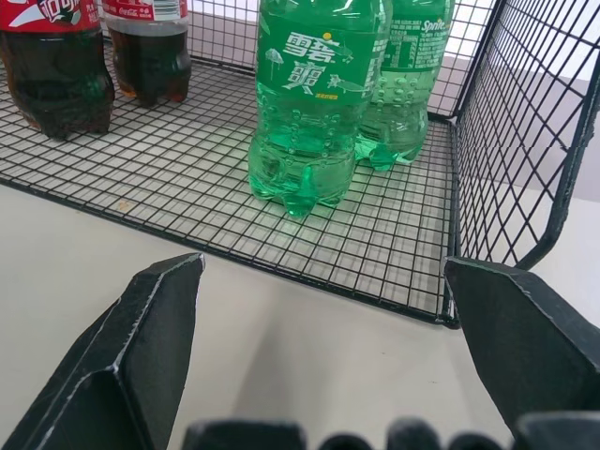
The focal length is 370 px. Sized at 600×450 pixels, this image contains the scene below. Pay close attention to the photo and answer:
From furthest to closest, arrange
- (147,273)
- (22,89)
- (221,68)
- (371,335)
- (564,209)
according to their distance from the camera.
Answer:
(221,68) > (22,89) > (371,335) > (564,209) > (147,273)

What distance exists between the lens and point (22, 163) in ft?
0.760

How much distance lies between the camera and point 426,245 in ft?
0.710

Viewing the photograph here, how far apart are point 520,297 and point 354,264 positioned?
126 millimetres

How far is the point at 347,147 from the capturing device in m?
0.216

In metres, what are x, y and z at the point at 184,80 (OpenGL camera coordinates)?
(-0.098, 0.129, -0.324)

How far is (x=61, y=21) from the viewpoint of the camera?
0.713 feet

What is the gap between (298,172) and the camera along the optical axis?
209 mm

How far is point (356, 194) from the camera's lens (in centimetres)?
25.3

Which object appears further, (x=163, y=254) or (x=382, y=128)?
(x=382, y=128)

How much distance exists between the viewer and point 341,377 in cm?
14.8

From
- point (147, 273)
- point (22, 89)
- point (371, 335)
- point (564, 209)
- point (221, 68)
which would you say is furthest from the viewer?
point (221, 68)

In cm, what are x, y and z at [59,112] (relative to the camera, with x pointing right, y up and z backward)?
(-15.5, 7.5, -24.0)

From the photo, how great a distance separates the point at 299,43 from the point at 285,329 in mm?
128

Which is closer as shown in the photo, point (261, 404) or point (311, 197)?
point (261, 404)

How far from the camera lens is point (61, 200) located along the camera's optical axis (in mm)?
207

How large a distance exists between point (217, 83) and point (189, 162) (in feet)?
0.524

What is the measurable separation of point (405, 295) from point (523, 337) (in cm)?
11.1

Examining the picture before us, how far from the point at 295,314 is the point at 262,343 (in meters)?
0.021

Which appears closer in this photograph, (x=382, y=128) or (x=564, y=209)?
(x=564, y=209)

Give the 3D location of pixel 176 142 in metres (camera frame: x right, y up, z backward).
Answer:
(-0.090, 0.064, -0.279)

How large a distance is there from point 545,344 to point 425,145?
0.286m

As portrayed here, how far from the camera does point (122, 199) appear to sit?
215mm
